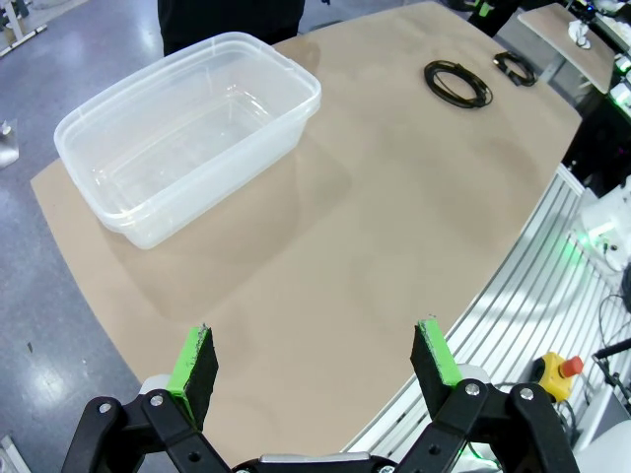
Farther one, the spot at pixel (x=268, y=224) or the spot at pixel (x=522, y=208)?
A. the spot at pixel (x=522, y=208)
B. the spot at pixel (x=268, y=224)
A
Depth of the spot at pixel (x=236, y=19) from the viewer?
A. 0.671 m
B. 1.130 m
A
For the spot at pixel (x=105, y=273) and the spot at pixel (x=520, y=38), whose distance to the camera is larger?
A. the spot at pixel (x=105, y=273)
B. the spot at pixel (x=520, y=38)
B
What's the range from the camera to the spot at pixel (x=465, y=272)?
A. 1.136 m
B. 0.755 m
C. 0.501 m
C
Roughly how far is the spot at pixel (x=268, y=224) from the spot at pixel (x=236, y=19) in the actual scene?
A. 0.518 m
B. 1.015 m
A
